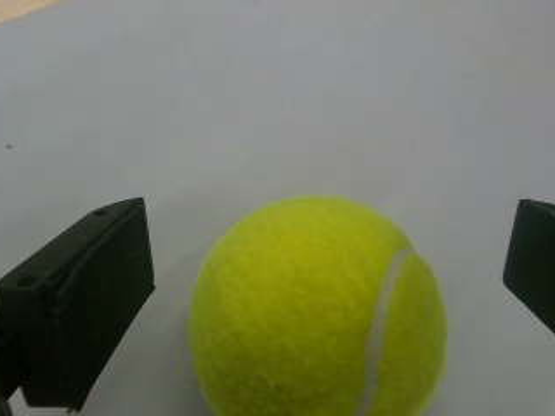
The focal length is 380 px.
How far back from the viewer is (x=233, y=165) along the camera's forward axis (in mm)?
153

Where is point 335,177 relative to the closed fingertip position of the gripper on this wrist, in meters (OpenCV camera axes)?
(0.012, -0.015, 0.049)

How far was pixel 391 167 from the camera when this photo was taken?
168 millimetres

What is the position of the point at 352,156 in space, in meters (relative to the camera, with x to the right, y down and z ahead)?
(0.034, -0.023, 0.166)

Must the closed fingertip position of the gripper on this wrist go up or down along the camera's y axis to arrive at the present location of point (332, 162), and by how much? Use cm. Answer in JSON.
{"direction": "up", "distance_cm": 2.2}

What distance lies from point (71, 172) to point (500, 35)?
241 mm

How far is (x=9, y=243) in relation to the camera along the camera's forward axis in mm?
126

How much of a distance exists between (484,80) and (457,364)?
0.495ft

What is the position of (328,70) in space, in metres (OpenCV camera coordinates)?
(0.025, -0.067, 0.182)

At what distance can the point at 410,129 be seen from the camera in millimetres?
179

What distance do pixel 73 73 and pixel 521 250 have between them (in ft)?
0.553

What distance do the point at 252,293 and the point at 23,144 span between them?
115 millimetres

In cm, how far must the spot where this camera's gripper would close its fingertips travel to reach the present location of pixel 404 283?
3.8

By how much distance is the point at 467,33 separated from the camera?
0.214 m

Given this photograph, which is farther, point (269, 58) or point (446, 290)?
point (269, 58)

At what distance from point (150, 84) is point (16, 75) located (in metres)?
0.049

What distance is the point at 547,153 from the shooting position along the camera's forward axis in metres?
0.191

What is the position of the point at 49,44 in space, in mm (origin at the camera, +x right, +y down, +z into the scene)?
(-94, -68, 157)

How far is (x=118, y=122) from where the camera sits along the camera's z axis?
15.0 cm

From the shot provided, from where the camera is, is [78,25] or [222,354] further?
[78,25]

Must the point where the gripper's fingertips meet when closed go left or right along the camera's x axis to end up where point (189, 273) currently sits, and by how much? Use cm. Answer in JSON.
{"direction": "left", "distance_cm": 4.4}

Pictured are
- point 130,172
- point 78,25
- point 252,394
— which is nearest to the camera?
point 252,394

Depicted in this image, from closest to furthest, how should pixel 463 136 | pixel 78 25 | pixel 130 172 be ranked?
pixel 130 172 → pixel 78 25 → pixel 463 136

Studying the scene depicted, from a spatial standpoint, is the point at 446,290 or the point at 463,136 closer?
the point at 446,290

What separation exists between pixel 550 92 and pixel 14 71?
26.6cm

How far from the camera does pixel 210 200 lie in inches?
5.72

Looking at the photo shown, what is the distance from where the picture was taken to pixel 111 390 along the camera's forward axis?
0.379ft
